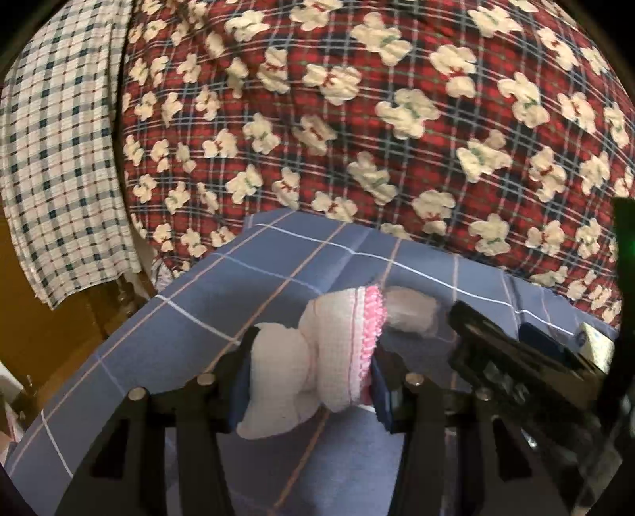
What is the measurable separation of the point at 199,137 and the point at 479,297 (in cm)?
54.6

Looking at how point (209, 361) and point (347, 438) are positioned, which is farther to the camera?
point (209, 361)

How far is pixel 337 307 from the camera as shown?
4.17 inches

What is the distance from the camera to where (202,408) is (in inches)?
2.40

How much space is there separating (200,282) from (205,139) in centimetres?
32.6

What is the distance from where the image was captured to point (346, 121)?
0.27 meters

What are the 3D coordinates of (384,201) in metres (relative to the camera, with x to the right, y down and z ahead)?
(0.108, -0.102, 0.334)

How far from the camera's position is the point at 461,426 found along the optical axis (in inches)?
2.40

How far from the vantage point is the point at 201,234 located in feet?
1.72

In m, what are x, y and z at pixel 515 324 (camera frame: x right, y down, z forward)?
(0.246, 0.063, 0.209)

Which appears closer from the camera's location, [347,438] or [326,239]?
[347,438]

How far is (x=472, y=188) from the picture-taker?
0.25m

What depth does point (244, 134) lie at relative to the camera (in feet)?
1.22

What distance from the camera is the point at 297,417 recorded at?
0.311 ft

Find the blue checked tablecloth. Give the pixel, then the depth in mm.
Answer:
[199,316], 198 mm

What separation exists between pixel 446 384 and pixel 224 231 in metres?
0.48

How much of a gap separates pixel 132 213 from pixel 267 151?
16.79 inches

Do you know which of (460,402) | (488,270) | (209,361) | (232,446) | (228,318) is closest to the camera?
(460,402)
